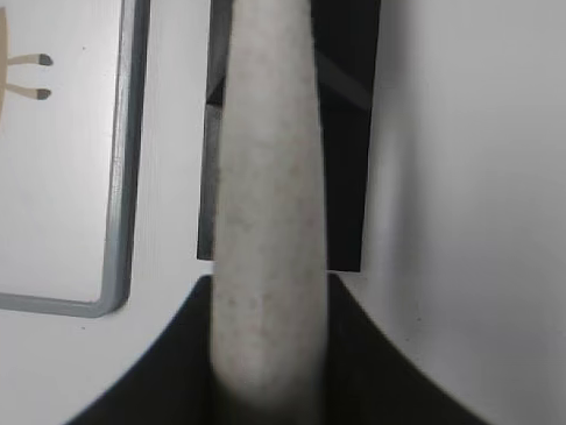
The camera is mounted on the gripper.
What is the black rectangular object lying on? A plain whitish surface.
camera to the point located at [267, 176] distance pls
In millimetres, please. 83 millimetres.
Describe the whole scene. A long, blurry, pale grey object runs down the middle of the view, close to the camera, with dark gripper parts at the bottom. Behind it, a black rectangular object lies on a plain whitish surface. To the left is part of a white panel or tray with a grey rim and a tan and brown drawing on it.
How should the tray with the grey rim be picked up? Grip it by its raised grey rim and keep it level.
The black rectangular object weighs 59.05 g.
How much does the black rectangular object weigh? The black rectangular object weighs 59.05 g.
